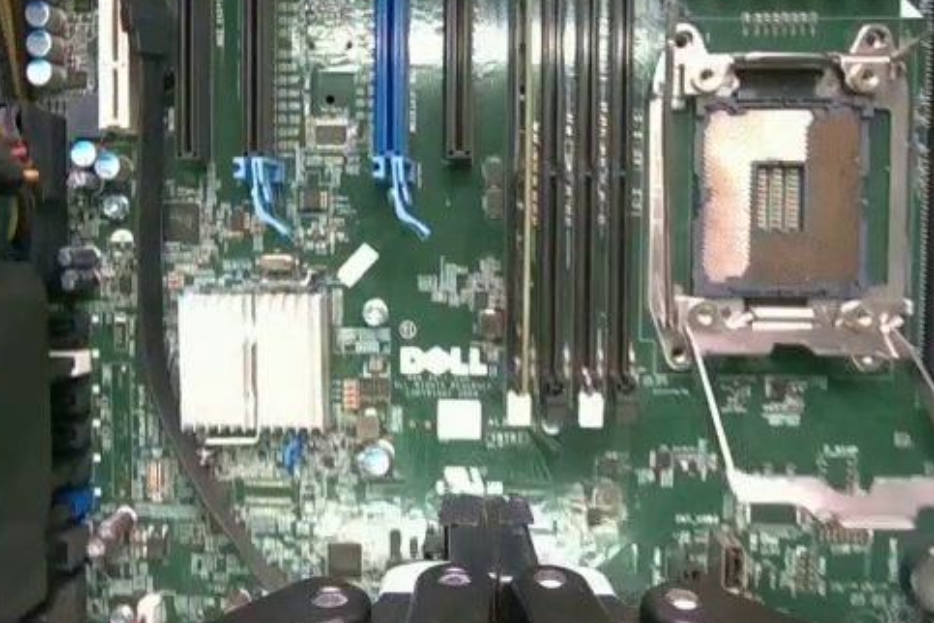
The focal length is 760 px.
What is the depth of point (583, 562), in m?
0.235
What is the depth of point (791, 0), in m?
0.225
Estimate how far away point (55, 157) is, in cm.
23.1
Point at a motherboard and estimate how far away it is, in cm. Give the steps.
Position in the image: (550, 213)
Opposite edges: (72, 242), (927, 242)
Size in pixels = 927 - 72 = 855 px
Physical size: about 26.3 cm
Depth = focal length * physical size / size in pixels = 760 * 26.3 / 855 = 23.4 cm
